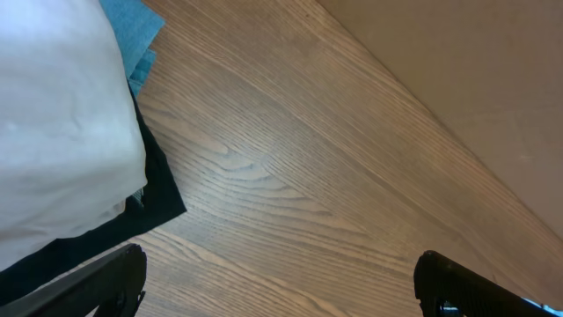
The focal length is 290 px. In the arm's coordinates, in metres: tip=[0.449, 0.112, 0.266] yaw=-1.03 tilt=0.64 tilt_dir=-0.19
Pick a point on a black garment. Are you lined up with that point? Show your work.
Black garment: pixel (65, 252)
Going straight down, the gripper lands at: (180, 187)
Offset right in the picture ≈ -0.105 m
Offset up in the picture ≈ -0.055 m
Picture right, in the arm's axes = (cos(yaw), sin(yaw)) = (cos(-1.03), sin(-1.03)) = (0.515, -0.857)
Picture up, in the arm's axes = (-sin(yaw), cos(yaw)) = (0.857, 0.515)
Move = offset right · picture right + offset up · picture up = -0.105 · (0.515, -0.857) + (-0.055) · (0.857, 0.515) = (-0.101, 0.062) m
New position = tip + move = (0.449, 0.112) + (-0.101, 0.062) = (0.348, 0.174) m
Distance to move = √((-0.101)² + 0.062²) = 0.119 m
Lined up (within 0.02 m)? 0.119 ≥ 0.02, so no
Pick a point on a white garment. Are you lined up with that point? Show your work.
White garment: pixel (73, 149)
Going straight down, the gripper lands at: (180, 187)
Offset right in the picture ≈ -0.085 m
Offset up in the picture ≈ 0.039 m
Picture right, in the arm's axes = (cos(yaw), sin(yaw)) = (cos(-1.03), sin(-1.03)) = (0.515, -0.857)
Picture up, in the arm's axes = (-sin(yaw), cos(yaw)) = (0.857, 0.515)
Move = offset right · picture right + offset up · picture up = -0.085 · (0.515, -0.857) + 0.039 · (0.857, 0.515) = (-0.010, 0.093) m
New position = tip + move = (0.449, 0.112) + (-0.010, 0.093) = (0.439, 0.205) m
Distance to move = √((-0.010)² + 0.093²) = 0.094 m
Lined up (within 0.02 m)? 0.094 ≥ 0.02, so no
